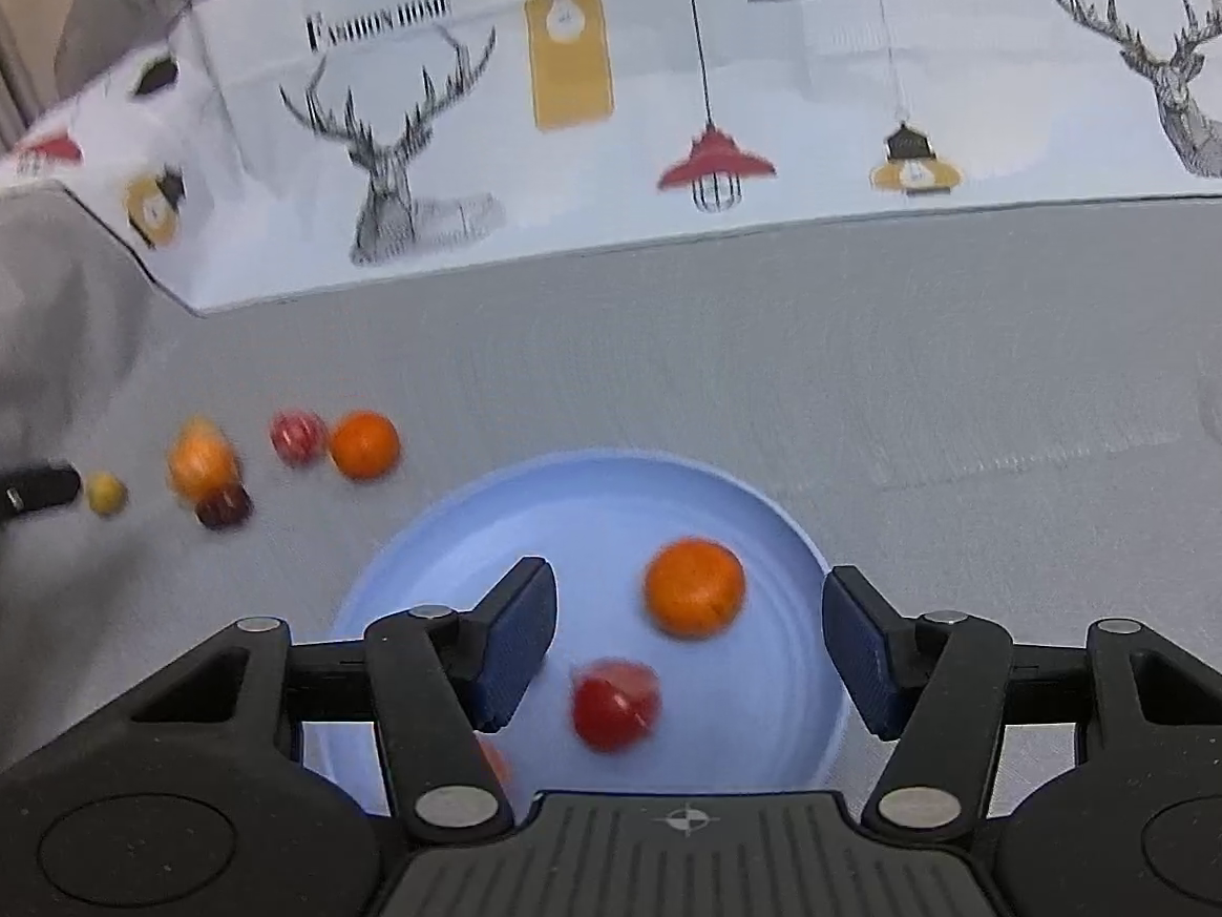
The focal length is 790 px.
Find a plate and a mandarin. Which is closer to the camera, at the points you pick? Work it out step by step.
Plate: pixel (446, 563), depth ≈ 32.3 cm
Mandarin: pixel (694, 588), depth ≈ 28.0 cm
Compare the depths: 28.0 < 32.3
Closer: mandarin
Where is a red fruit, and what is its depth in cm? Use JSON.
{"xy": [614, 702], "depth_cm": 25.3}
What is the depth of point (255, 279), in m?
0.550
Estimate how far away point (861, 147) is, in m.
0.524
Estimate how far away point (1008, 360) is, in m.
0.378
